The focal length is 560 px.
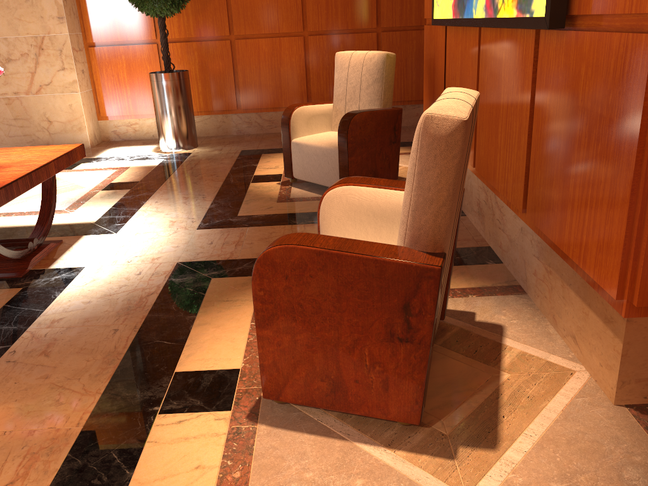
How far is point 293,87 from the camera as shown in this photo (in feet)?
20.6

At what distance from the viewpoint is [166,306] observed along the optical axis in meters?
2.56

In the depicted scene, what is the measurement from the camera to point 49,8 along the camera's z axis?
568cm

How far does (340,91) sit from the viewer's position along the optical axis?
14.2ft

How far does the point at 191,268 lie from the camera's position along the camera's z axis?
295cm

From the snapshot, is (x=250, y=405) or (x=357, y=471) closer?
(x=357, y=471)

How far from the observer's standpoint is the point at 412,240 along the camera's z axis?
1.58 m

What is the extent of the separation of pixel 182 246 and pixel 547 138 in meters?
2.07

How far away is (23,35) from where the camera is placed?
5.76 metres

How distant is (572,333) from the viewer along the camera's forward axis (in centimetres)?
206

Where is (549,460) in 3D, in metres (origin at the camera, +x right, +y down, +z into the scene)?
(0.63, 0.67, 1.58)

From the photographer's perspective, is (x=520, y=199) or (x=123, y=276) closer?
(x=520, y=199)

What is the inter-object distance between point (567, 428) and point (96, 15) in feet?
19.9

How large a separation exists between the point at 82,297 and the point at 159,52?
4.17 meters

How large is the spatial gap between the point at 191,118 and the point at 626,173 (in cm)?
484

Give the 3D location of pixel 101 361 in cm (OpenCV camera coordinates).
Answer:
(-86, 54, 216)

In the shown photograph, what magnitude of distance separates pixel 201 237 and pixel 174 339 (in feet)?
3.82

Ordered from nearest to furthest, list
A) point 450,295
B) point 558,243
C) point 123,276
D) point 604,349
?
point 604,349
point 558,243
point 450,295
point 123,276

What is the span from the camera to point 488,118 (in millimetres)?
2832

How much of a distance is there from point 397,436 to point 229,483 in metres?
0.51

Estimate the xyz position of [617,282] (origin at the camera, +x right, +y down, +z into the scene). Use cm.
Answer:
(86, 18, 164)

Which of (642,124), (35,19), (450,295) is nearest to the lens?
(642,124)

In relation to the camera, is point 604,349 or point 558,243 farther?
point 558,243
